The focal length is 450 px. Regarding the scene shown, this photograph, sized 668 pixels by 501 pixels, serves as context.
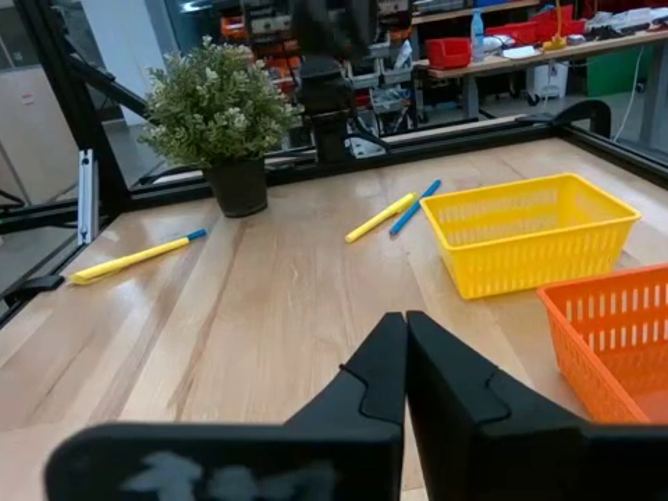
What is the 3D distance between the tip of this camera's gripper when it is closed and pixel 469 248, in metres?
0.240

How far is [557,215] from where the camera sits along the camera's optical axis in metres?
0.422

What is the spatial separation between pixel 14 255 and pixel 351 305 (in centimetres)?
362.6

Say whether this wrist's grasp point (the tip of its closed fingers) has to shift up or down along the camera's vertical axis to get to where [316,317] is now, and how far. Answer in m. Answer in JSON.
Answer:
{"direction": "down", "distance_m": 0.039}

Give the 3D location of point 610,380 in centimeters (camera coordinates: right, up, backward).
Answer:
(13.2, -6.2, -20.5)

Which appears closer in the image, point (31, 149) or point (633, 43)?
point (633, 43)

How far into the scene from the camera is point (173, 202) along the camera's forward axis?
2.440 feet

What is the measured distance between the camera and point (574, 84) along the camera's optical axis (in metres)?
4.386

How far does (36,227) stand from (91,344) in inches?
17.90

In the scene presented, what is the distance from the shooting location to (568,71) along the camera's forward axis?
436.5 cm

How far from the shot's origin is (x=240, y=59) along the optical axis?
552 millimetres

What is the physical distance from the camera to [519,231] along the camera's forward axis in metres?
0.423

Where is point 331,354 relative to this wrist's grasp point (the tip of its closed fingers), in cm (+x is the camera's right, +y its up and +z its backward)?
(-1.8, -5.9, -23.1)

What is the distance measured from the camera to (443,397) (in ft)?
0.226

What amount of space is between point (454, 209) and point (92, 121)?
1.849 feet

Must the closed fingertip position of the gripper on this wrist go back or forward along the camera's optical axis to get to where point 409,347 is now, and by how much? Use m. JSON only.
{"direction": "back", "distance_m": 0.024}

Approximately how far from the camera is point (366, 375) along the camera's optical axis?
0.071 metres

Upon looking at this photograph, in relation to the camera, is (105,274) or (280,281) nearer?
(280,281)

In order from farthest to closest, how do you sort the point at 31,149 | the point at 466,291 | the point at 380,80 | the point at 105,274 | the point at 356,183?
the point at 31,149 > the point at 380,80 > the point at 356,183 > the point at 105,274 > the point at 466,291

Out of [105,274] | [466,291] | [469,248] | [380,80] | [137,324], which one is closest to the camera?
[469,248]

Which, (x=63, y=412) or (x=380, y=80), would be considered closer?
(x=63, y=412)

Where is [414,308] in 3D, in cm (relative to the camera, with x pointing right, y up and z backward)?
(6.7, -4.8, -37.1)

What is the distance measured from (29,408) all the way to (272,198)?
0.412 metres

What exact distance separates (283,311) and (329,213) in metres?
0.216

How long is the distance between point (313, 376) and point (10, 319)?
1.194ft

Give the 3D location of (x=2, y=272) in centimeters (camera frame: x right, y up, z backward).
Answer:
(-213.8, -14.0, -298.7)

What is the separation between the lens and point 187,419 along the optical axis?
30.7cm
